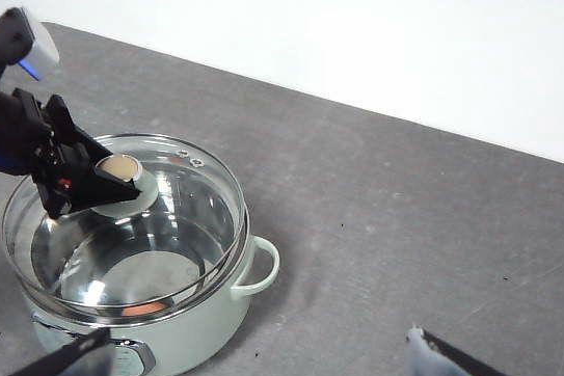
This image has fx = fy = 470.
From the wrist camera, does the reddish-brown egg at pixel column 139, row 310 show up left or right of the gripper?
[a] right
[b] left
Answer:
[b]
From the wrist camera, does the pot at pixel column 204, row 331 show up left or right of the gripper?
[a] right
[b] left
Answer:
[b]
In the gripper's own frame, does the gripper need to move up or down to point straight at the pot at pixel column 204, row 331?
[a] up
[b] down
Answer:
[b]
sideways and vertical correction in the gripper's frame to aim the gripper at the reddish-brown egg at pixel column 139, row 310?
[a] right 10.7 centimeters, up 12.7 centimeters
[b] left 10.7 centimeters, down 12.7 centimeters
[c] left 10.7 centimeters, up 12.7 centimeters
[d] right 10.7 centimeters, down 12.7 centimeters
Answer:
[b]
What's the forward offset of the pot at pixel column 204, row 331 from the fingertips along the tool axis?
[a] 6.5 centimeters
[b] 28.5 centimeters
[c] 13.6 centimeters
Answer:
[b]
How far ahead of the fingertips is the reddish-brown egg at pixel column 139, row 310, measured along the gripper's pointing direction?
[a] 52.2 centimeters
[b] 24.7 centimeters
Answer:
[b]
